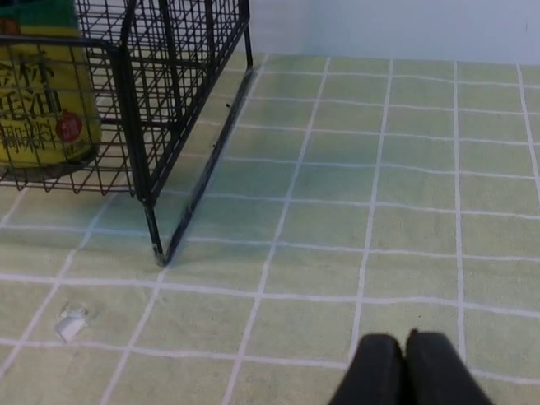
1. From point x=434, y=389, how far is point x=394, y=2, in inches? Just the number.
20.0
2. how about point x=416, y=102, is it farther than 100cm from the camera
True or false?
False
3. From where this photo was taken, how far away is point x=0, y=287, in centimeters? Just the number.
38.9
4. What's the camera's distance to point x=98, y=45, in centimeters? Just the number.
32.7
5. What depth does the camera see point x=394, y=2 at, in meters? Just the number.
0.562
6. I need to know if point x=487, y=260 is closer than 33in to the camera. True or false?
True
